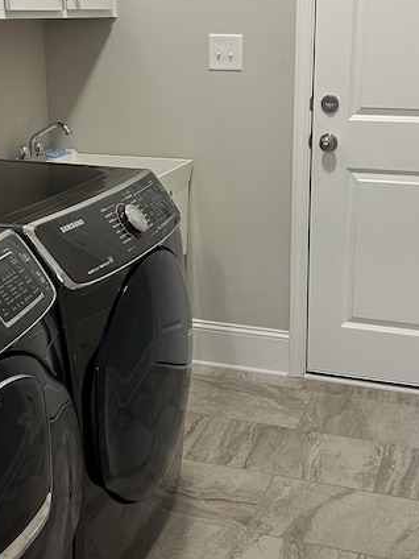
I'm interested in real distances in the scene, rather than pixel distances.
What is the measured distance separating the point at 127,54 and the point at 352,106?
86 cm

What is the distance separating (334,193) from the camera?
2951 mm

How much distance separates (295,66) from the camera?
9.38ft

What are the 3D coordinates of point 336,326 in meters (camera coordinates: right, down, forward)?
(0.47, 0.17, 3.10)

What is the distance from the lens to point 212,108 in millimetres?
3012

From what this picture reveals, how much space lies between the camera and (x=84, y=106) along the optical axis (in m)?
3.17

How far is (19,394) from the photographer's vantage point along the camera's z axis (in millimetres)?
1410

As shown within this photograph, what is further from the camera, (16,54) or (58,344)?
(16,54)

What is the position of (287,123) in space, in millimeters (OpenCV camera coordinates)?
(278, -554, 2943)

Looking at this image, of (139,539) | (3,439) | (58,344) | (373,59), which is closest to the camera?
(3,439)

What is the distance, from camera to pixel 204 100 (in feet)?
9.89

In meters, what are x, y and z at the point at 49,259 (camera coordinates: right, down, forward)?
(-0.31, -0.04, 1.61)

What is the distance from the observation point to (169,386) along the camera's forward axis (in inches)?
82.0

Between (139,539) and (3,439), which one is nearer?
(3,439)

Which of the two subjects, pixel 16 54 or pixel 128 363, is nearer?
pixel 128 363

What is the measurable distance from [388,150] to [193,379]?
111cm

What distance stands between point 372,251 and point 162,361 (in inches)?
47.7

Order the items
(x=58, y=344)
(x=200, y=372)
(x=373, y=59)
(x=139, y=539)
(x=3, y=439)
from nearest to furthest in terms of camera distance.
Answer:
(x=3, y=439) → (x=58, y=344) → (x=139, y=539) → (x=373, y=59) → (x=200, y=372)

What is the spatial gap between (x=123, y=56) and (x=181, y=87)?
0.25m

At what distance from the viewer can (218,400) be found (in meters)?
3.03

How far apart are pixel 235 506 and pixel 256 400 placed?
26.3 inches

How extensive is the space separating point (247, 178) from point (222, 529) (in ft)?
4.21

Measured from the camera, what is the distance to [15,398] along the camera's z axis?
1.39 metres
